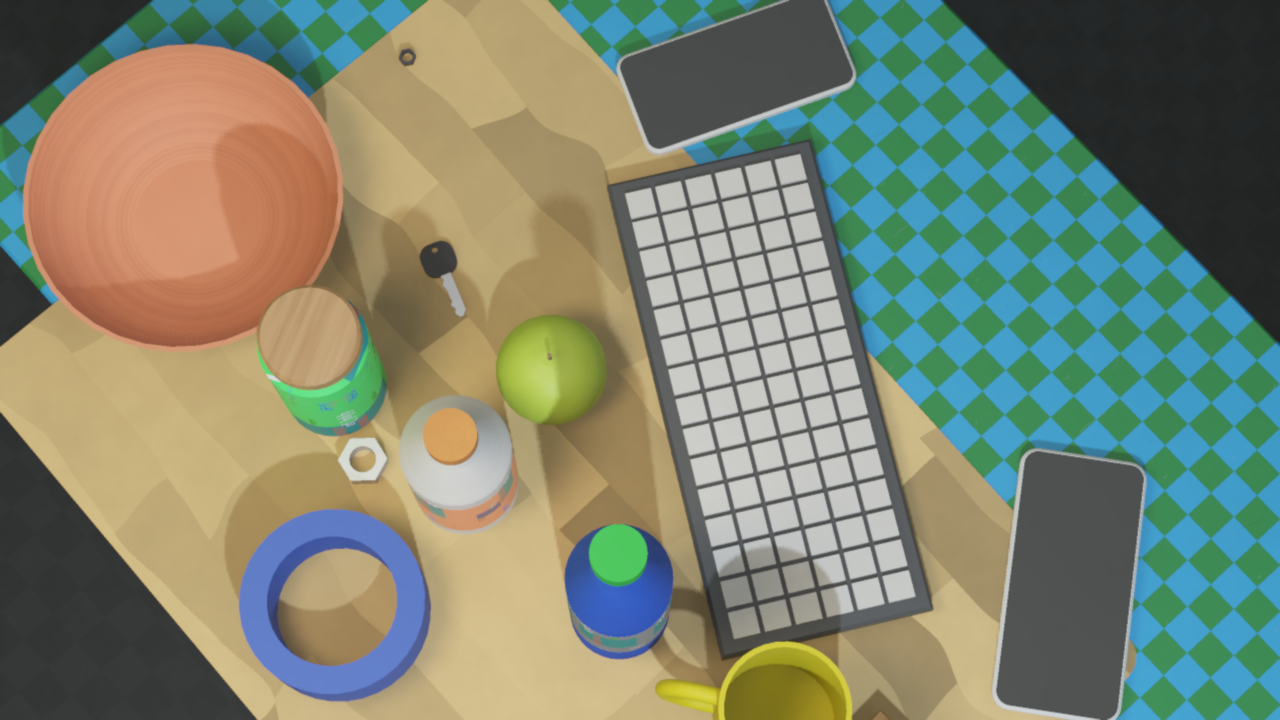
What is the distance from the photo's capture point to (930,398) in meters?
1.61

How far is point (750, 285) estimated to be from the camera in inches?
63.25

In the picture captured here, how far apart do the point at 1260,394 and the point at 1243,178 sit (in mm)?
910

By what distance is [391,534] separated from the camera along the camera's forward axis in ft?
5.04

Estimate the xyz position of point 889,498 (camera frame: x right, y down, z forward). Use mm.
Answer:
(150, 83, 1575)

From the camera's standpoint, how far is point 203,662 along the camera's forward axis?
7.785ft

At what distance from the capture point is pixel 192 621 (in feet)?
5.16

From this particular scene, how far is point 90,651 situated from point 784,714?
100.4cm

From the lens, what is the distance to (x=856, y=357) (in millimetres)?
1597

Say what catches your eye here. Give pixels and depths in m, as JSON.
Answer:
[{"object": "keyboard", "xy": [768, 400], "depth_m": 1.591}]

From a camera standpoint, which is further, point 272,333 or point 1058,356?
point 1058,356

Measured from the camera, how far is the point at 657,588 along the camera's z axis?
1420 mm

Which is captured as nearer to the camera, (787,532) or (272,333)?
(272,333)

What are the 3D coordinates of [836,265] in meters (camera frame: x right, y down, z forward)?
(0.121, -0.058, 1.610)

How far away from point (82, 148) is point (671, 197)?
36.2cm

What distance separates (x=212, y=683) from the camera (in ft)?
7.77

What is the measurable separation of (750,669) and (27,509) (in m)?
1.05
